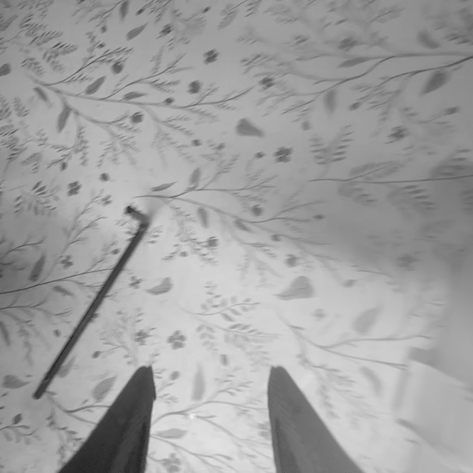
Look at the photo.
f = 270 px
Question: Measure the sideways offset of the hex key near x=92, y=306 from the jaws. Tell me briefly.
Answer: Something like 4.7 inches left.

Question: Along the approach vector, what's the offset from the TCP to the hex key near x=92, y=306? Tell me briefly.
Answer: Around 5.8 inches to go.

